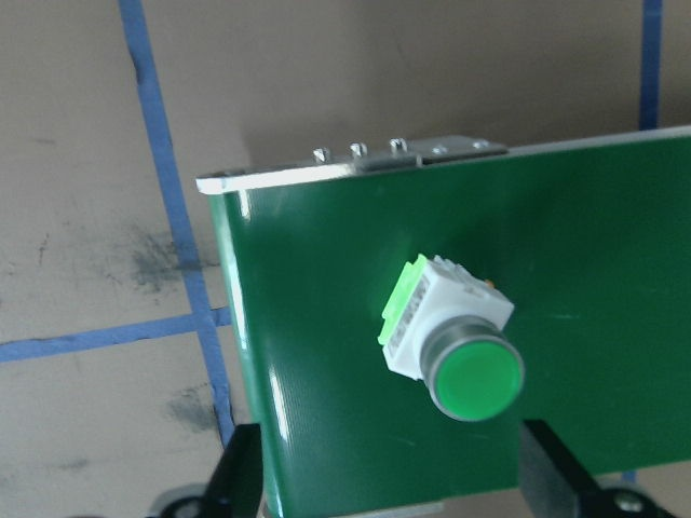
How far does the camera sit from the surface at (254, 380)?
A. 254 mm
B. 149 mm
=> A
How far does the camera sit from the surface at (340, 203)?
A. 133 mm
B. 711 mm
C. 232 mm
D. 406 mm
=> C
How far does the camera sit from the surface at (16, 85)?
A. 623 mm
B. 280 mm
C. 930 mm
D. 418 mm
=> B
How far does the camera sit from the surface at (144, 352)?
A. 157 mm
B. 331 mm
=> B
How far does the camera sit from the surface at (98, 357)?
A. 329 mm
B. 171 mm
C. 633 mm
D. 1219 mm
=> A
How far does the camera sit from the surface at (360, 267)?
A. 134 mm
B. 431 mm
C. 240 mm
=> C
